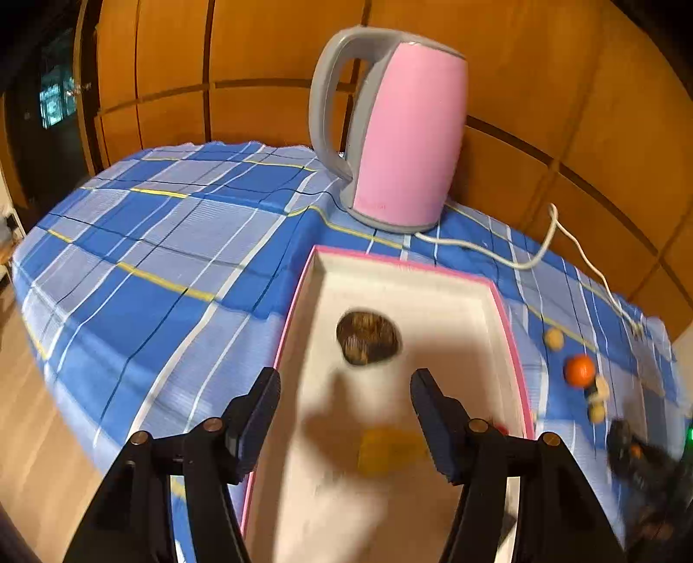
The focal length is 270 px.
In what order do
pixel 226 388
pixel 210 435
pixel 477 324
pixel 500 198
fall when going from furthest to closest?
pixel 500 198 → pixel 477 324 → pixel 226 388 → pixel 210 435

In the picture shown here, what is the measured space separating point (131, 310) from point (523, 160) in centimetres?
59.5

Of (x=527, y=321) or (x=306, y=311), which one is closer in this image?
(x=306, y=311)

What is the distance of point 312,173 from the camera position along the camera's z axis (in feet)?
1.278

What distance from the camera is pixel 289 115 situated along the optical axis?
0.447 metres

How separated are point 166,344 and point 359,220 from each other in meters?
0.258

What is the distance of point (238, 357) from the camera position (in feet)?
0.622

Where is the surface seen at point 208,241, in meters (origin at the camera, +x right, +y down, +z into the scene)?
(-0.158, -0.071, 0.278)

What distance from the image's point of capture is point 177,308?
21.2 cm

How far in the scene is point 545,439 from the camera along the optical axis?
61 millimetres

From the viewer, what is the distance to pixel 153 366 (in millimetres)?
168

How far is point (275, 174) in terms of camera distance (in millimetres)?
395

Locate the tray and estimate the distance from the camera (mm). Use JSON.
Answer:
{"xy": [502, 322], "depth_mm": 215}

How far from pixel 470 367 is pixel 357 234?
19.4 cm

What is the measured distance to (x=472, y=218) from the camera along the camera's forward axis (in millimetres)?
381

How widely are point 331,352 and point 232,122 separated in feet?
1.958

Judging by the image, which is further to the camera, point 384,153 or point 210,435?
point 384,153

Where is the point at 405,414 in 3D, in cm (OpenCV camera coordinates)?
(4.4, 8.1, 17.7)
